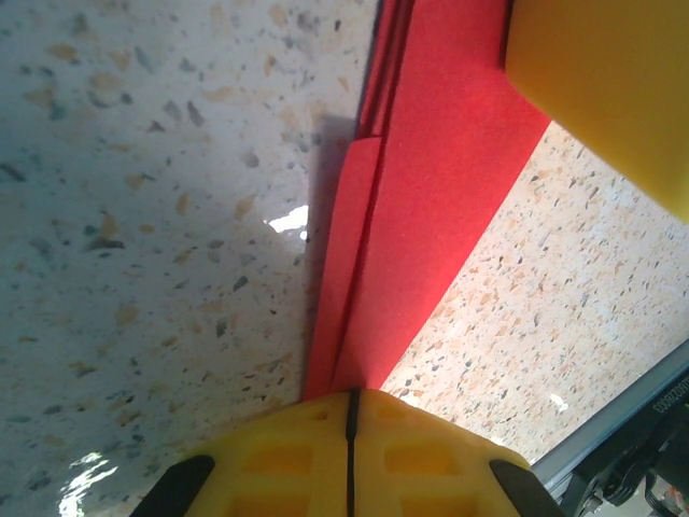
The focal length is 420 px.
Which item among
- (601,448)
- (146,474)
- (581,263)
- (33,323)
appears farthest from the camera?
(601,448)

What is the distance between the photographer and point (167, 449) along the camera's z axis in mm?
72

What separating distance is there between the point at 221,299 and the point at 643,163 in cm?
6.0

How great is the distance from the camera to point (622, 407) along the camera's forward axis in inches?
9.64

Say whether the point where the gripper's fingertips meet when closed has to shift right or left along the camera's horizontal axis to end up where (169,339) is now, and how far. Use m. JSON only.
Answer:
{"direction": "left", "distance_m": 0.027}

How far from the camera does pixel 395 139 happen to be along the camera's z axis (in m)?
0.065

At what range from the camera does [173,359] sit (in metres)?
0.064

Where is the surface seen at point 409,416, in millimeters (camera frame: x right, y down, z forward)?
(12, 28, 75)

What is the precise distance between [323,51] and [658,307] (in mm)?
204

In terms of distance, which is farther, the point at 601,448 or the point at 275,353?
the point at 601,448

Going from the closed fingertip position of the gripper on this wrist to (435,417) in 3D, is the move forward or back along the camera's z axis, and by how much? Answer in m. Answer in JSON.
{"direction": "back", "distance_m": 0.018}

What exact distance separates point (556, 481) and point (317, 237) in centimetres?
25.6

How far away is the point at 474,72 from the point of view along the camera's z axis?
0.219 ft

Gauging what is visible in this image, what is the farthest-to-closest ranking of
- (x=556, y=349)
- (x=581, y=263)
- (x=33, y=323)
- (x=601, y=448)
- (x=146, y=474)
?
1. (x=601, y=448)
2. (x=556, y=349)
3. (x=581, y=263)
4. (x=146, y=474)
5. (x=33, y=323)

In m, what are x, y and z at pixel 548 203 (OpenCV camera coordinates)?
(0.049, -0.013, 0.100)

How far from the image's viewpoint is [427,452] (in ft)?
0.224

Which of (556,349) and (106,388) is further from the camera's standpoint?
(556,349)

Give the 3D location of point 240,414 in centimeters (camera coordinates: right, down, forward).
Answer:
(-1.9, 2.9, 7.7)

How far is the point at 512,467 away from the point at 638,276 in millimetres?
132

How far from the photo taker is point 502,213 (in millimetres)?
92

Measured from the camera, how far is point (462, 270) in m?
0.094

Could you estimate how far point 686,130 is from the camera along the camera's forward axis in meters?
0.045

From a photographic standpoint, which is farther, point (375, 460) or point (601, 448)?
point (601, 448)

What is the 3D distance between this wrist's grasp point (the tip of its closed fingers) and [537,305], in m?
0.066

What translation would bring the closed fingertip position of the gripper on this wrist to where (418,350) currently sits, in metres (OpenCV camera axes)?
(0.016, -0.012, 0.006)

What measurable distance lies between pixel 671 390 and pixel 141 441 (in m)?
0.340

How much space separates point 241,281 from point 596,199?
98 millimetres
